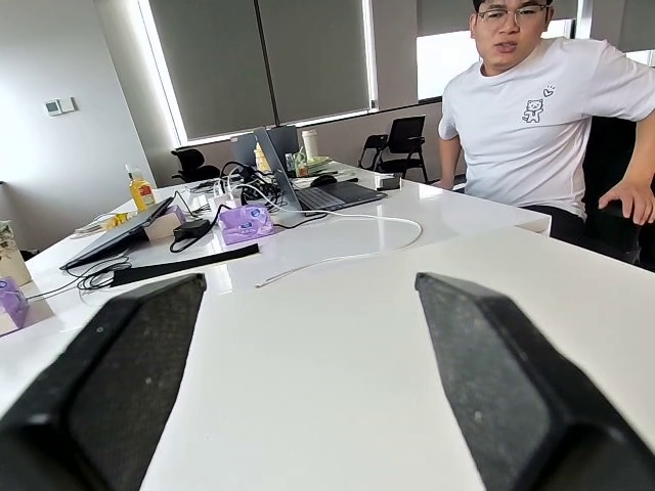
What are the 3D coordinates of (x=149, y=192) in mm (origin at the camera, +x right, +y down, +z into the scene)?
(-601, -251, 1106)

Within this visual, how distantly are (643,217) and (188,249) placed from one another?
3.557ft

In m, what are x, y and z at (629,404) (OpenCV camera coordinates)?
(0.215, 0.097, 0.211)

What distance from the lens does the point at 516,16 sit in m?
0.77

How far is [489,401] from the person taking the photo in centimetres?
6.3

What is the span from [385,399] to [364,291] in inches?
7.13

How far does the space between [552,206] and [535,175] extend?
0.10m

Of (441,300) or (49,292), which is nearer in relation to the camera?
(441,300)

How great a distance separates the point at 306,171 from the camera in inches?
54.26

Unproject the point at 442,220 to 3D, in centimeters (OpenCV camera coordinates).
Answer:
(25.0, -8.8, 63.0)

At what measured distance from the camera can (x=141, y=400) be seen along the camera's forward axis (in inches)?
2.66

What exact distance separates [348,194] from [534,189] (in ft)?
1.78

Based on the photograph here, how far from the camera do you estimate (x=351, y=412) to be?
0.808 ft

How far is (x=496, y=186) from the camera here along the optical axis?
0.95m

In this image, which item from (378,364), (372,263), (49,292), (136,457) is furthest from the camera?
(49,292)

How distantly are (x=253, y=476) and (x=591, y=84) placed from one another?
1.10 m

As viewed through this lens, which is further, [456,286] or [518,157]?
[518,157]

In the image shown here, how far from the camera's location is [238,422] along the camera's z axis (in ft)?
0.84

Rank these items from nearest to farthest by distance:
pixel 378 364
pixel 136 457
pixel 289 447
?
pixel 136 457
pixel 289 447
pixel 378 364

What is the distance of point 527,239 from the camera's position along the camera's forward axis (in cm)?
47.8

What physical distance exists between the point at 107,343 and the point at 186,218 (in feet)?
3.41

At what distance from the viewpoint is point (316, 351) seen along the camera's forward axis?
12.71 inches

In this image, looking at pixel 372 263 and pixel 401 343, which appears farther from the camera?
pixel 372 263
